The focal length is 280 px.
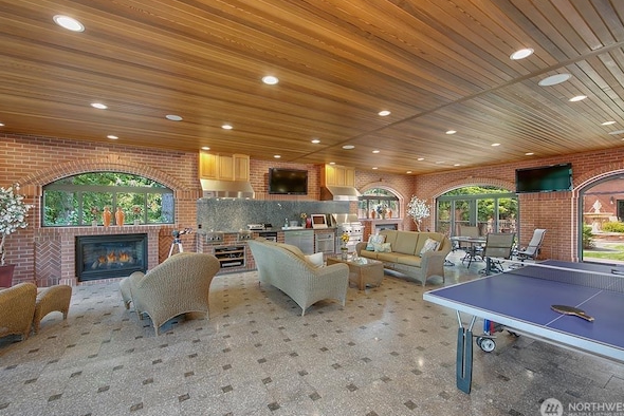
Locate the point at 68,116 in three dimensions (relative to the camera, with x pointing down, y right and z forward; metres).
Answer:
(-1.31, -3.48, 3.97)

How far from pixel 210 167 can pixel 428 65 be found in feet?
16.6

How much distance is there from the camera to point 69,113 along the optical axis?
383 centimetres

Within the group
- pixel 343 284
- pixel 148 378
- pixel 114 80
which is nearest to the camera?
pixel 148 378

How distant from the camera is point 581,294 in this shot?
2.20 m

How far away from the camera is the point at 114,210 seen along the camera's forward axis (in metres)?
5.90

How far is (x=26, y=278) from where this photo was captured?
5.03 m

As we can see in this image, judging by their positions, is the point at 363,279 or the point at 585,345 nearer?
the point at 585,345

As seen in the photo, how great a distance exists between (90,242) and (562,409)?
721cm

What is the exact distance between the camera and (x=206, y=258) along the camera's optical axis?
3467 mm

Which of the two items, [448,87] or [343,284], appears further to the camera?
[343,284]

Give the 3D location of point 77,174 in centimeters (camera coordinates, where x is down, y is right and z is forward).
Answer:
(-66, -464, 550)

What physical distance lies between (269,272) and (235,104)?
2724 millimetres

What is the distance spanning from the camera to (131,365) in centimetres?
262

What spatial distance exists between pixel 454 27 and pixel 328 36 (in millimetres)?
938

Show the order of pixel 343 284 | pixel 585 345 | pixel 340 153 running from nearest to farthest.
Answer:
pixel 585 345 → pixel 343 284 → pixel 340 153

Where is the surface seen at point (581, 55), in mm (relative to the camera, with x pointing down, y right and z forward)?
(-1344, 2366, 2434)

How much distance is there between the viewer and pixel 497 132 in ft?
15.9

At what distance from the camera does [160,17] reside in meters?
1.95

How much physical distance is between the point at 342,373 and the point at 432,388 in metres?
0.75

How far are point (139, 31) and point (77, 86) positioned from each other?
59.7 inches

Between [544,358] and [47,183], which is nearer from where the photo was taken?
[544,358]

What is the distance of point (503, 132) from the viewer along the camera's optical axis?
4851 mm
